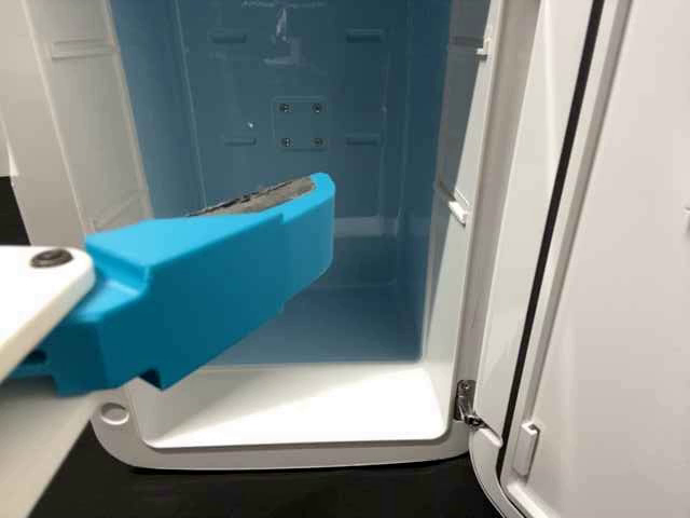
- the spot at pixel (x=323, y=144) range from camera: 39.9cm
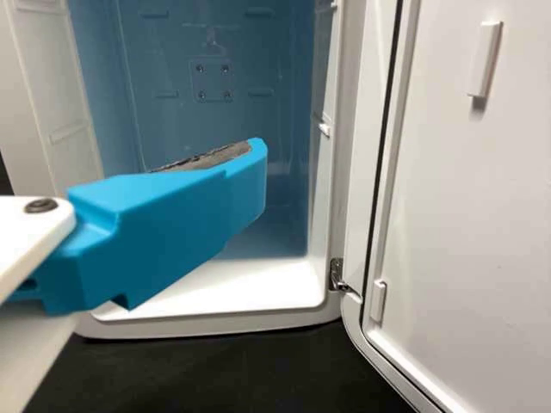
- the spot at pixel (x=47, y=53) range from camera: 28.4cm
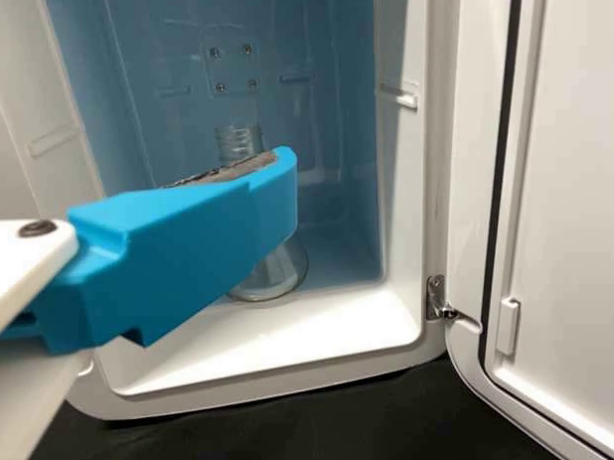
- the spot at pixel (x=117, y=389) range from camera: 28.5cm
